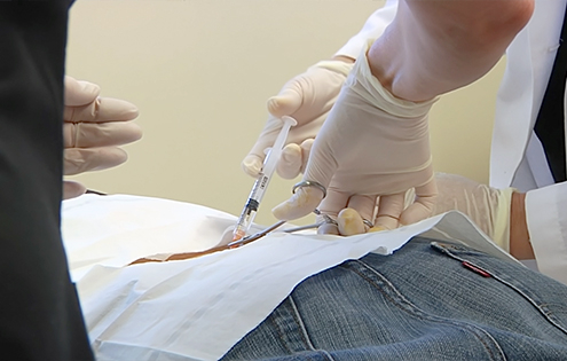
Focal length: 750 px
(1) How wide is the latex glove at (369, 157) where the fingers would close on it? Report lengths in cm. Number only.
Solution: 9.8
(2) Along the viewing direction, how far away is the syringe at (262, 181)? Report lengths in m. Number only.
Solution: 0.636
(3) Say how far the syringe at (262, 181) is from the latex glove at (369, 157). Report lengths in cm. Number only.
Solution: 10.4
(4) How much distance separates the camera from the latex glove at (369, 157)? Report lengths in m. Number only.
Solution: 0.577
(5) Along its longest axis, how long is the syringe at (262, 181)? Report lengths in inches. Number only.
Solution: 4.5
